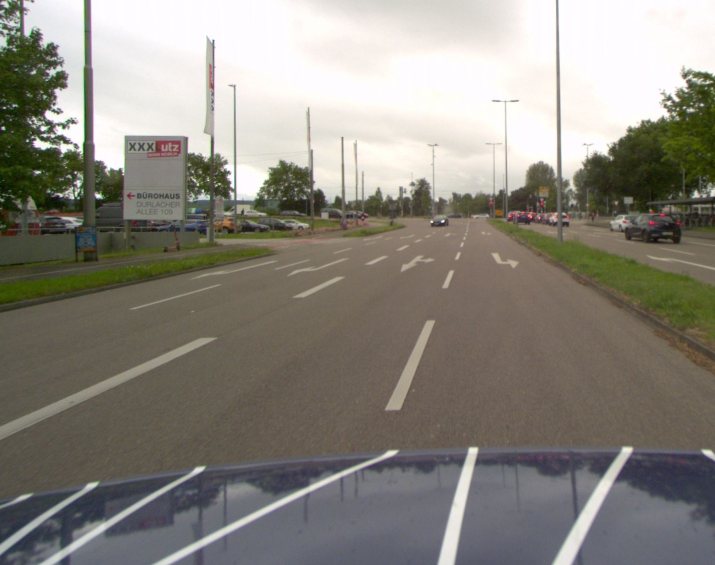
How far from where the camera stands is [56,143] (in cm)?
1869

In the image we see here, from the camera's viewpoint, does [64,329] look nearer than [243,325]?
No

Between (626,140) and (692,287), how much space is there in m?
52.3

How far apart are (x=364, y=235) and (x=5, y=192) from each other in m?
25.4

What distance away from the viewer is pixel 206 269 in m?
17.4

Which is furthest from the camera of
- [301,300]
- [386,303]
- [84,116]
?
[84,116]

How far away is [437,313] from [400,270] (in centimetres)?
629

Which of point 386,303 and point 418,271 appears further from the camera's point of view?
point 418,271

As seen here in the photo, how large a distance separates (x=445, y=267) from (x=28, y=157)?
12207mm

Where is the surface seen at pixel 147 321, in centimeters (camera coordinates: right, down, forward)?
(-350, 60, 955)

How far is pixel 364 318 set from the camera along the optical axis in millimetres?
7944

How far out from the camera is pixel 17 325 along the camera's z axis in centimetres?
1024

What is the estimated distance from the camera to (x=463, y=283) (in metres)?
11.0

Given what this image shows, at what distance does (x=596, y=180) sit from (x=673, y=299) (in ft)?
171

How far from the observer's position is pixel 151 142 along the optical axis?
25.3 m

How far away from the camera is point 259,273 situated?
15868 millimetres

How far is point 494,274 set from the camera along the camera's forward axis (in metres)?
11.9

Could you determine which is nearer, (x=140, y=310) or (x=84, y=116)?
(x=140, y=310)

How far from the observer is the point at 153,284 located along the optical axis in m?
15.0

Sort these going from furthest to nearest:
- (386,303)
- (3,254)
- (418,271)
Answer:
(3,254) → (418,271) → (386,303)

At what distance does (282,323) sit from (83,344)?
2712 mm

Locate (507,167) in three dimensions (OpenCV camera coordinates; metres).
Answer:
(14.42, -10.93, 40.82)

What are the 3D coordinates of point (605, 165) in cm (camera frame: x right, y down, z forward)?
(2938, -1361, 4776)
